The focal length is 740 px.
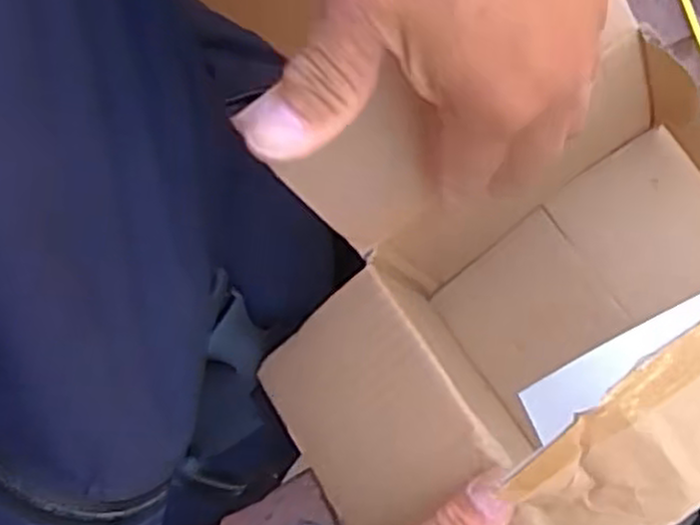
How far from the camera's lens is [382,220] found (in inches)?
13.86

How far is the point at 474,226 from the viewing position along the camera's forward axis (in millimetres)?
425

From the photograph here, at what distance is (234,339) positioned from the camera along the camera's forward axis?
38.9cm

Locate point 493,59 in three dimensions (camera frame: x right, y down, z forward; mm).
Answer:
(45, -63, 226)

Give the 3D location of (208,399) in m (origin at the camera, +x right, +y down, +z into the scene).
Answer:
(-0.058, 0.062, 0.367)

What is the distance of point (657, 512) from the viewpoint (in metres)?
0.277

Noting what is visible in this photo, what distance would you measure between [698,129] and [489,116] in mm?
193

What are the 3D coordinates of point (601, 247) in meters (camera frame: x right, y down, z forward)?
(0.142, -0.008, 0.398)

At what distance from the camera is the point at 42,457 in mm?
248

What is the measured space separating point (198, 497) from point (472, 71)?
0.260 m

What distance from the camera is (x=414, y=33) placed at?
22.5cm

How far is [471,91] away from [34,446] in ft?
0.546

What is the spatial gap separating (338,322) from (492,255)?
0.362 ft

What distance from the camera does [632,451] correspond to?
257 millimetres

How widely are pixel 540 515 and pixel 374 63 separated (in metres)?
0.194

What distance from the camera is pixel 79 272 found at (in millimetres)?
232

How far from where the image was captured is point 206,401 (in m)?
0.366

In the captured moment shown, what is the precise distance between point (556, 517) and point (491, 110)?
16.7cm
